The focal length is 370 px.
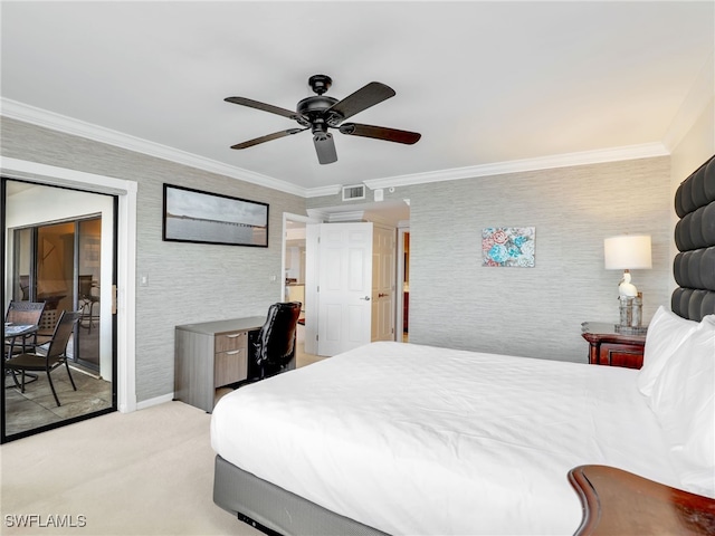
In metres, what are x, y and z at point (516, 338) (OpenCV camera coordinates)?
(1.72, 0.77, 3.95)

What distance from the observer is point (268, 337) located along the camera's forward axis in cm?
349

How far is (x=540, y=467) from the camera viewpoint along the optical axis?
1176mm

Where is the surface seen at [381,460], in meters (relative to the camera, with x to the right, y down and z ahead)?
(0.09, 0.70, 1.33)

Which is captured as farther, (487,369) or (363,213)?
(363,213)

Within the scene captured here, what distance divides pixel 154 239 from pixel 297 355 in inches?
113

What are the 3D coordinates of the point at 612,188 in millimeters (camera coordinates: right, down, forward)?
(2492, -780, 3564)

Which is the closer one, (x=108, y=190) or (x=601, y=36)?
(x=601, y=36)

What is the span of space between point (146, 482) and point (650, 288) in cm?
435

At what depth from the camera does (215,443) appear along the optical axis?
1823 mm

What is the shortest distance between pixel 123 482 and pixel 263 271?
2.81 meters

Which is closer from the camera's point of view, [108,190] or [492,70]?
[492,70]

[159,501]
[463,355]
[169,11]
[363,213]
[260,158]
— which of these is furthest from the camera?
[363,213]

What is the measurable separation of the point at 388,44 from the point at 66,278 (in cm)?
328

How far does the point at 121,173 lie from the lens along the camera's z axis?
3311 mm

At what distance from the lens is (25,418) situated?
2947 mm

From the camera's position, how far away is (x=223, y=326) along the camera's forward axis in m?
3.81

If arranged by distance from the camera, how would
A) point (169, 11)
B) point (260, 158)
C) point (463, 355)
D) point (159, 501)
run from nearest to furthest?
point (169, 11) → point (159, 501) → point (463, 355) → point (260, 158)

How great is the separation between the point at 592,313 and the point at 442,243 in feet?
5.54

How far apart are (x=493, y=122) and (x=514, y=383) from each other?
6.63 feet

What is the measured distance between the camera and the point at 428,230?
450 cm

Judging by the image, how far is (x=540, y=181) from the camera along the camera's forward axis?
388 centimetres

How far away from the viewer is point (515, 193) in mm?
3998
